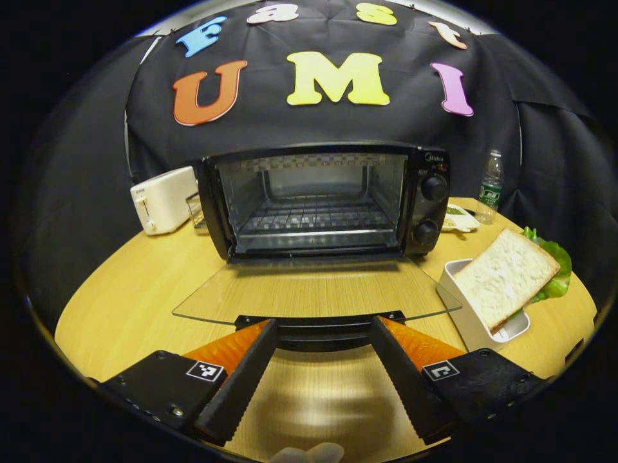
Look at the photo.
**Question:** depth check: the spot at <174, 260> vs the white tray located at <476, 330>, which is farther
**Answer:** The spot at <174, 260>.

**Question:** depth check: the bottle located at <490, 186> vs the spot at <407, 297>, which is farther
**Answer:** The bottle located at <490, 186>.

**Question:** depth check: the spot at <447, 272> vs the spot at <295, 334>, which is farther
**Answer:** The spot at <447, 272>.

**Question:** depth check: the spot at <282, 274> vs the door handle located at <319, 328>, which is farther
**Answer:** The spot at <282, 274>.

